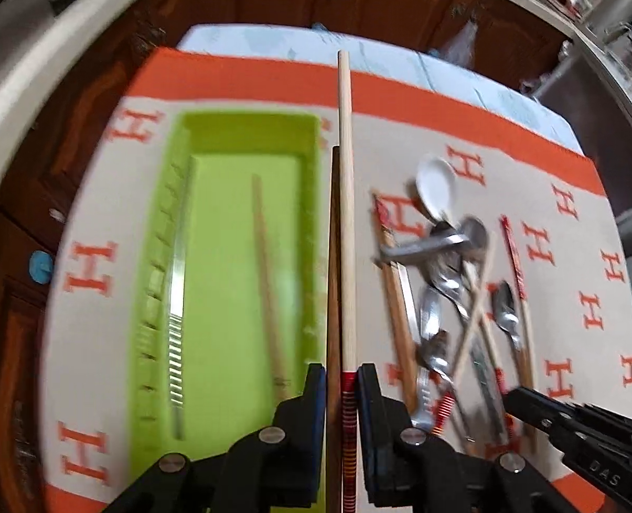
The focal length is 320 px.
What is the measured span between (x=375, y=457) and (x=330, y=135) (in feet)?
0.950

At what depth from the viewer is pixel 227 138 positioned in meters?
0.261

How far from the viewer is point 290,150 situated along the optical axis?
278 mm

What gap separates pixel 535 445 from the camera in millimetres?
213

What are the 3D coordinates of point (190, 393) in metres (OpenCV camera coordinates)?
(-0.089, 0.093, 0.199)

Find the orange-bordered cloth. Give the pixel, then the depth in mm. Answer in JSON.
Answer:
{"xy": [440, 101], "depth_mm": 358}

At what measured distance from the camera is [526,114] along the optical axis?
0.412 meters

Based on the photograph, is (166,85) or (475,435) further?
(166,85)

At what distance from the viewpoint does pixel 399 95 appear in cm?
34.7

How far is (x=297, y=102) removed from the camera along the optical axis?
0.315m

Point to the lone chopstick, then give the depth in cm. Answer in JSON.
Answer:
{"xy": [268, 279], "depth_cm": 23.8}

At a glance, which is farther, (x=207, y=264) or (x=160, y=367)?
(x=207, y=264)

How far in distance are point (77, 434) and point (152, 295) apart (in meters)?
0.134

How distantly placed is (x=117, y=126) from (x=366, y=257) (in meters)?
0.282

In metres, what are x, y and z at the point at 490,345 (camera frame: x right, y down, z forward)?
(0.150, 0.073, 0.240)

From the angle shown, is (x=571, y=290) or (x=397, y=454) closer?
(x=397, y=454)

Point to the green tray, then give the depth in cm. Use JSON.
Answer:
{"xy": [242, 137], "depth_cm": 26.3}

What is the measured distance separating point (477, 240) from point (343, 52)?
0.624 ft

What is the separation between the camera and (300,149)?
27.7cm

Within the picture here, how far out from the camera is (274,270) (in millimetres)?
241
